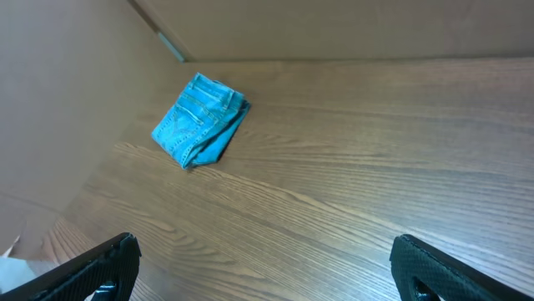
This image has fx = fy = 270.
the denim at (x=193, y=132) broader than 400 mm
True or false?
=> False.
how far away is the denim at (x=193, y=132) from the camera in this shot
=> The denim at (x=193, y=132) sits about 0.709 m away.
